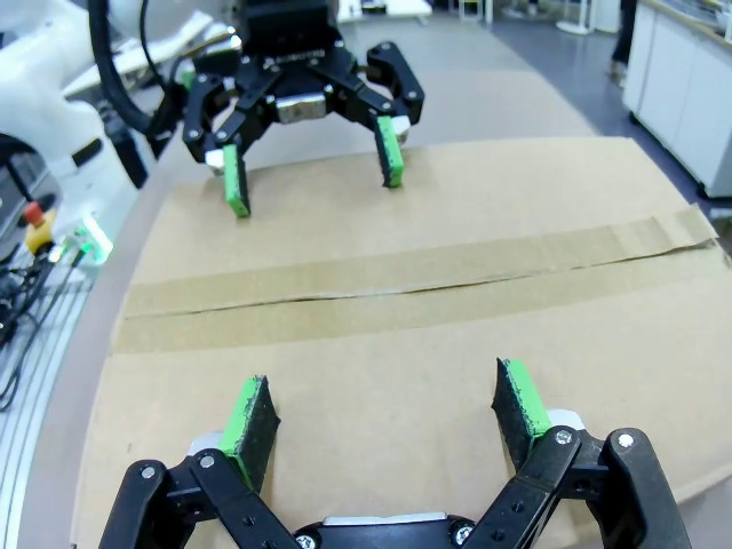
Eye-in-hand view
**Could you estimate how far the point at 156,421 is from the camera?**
149 millimetres.

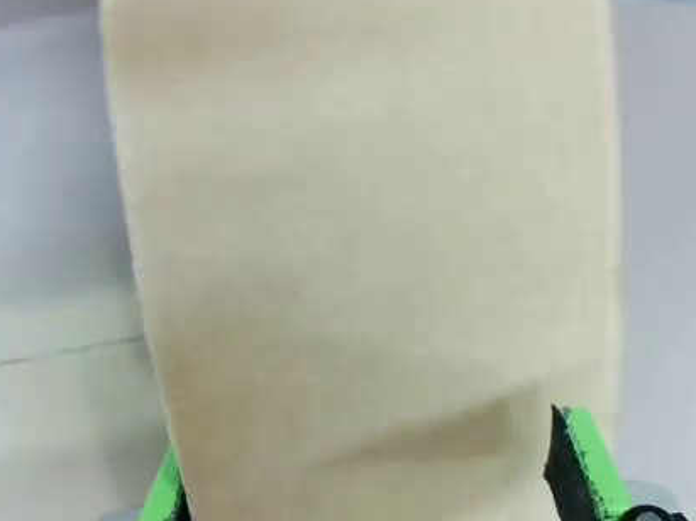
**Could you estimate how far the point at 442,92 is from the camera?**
129 millimetres.

